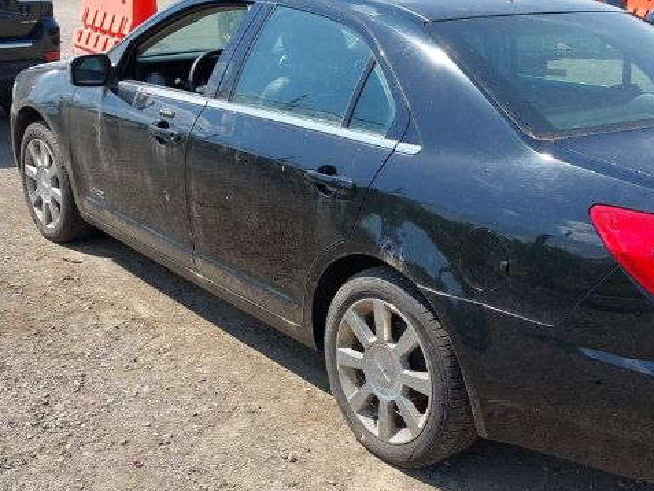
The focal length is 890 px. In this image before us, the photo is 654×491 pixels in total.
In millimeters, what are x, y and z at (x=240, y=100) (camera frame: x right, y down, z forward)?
(-354, -601, 3771)

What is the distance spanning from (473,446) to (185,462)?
3.51 ft

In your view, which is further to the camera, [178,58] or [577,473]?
[178,58]

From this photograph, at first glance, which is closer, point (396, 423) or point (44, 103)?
point (396, 423)

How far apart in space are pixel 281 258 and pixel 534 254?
48.7 inches

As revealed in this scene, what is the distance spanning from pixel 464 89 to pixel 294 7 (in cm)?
107

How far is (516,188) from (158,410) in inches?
71.9

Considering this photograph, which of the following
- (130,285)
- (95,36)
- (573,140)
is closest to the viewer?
(573,140)

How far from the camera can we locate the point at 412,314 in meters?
2.94

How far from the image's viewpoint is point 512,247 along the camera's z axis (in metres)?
2.59

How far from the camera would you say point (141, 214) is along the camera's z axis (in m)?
4.41

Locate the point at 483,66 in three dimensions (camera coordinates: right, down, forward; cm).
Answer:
(53, -61, 301)

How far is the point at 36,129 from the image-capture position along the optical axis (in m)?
5.40

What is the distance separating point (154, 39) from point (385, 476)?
260 cm

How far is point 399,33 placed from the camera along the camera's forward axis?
3.19 m

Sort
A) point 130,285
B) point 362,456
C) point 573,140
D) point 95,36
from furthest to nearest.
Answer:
point 95,36, point 130,285, point 362,456, point 573,140

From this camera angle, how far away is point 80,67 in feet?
15.1

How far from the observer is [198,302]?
15.5ft

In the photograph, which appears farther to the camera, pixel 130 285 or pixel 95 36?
pixel 95 36

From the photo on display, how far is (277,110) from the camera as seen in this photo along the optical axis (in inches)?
141

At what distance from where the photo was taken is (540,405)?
2639 millimetres

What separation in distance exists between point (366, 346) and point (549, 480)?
810 mm

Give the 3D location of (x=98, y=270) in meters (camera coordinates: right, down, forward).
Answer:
(-1.27, 0.14, 5.17)
